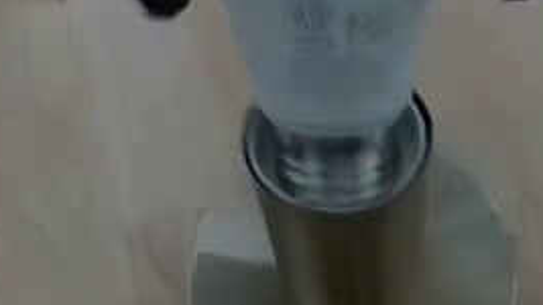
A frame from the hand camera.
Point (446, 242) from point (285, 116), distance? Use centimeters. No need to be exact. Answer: 10 centimeters
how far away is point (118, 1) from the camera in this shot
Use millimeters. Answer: 301 millimeters
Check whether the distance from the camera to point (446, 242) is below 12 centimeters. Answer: no
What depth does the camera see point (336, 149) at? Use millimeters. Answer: 136 millimeters
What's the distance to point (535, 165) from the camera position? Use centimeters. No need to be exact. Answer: 22 centimeters
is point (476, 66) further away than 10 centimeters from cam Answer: yes
